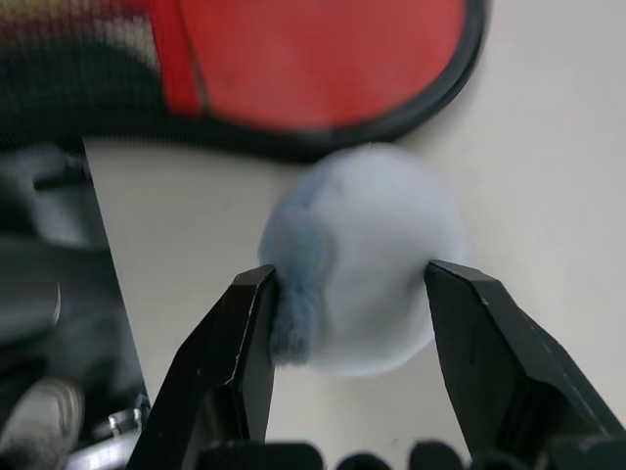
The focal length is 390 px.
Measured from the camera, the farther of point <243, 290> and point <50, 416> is point <50, 416>.
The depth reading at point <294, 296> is 88 mm.
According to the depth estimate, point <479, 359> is 72 mm from the camera.
